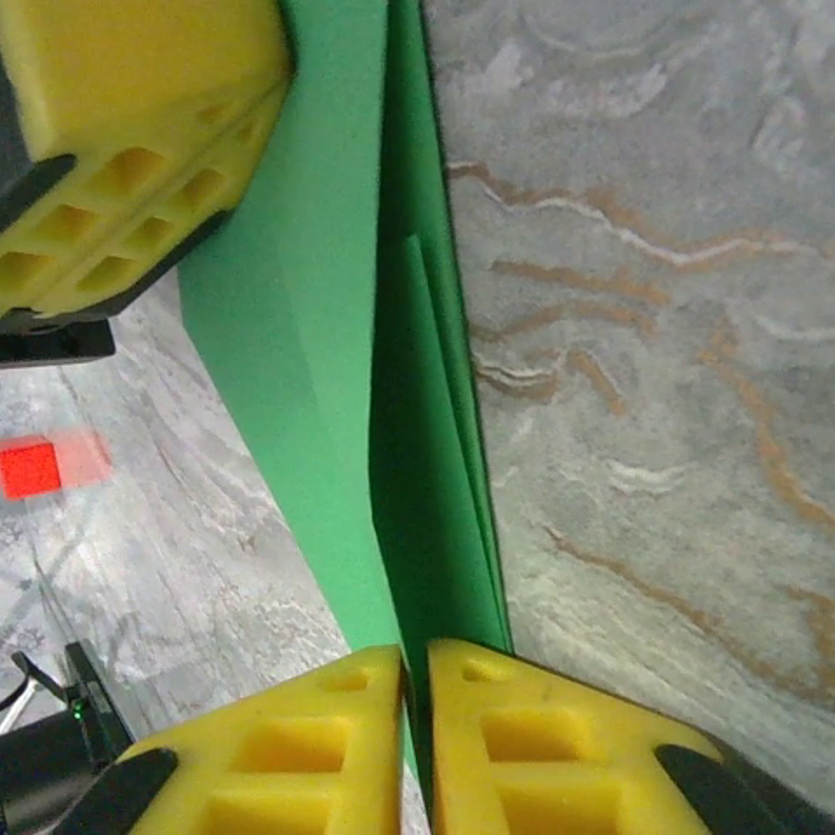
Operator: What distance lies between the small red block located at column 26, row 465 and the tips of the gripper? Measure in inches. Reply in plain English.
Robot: The distance from the fingertips to the small red block located at column 26, row 465 is 15.3 in.
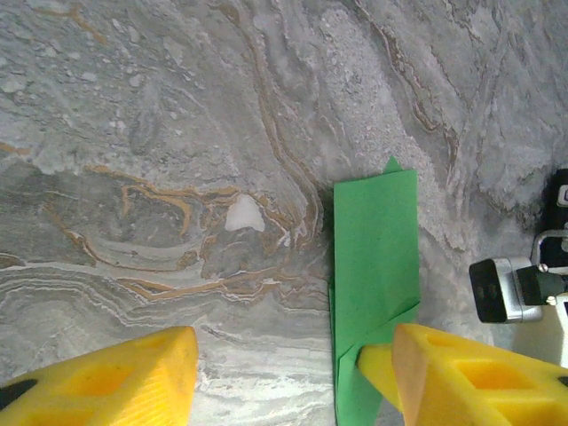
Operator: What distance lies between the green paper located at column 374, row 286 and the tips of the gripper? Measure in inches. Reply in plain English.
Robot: The distance from the fingertips to the green paper located at column 374, row 286 is 5.7 in.
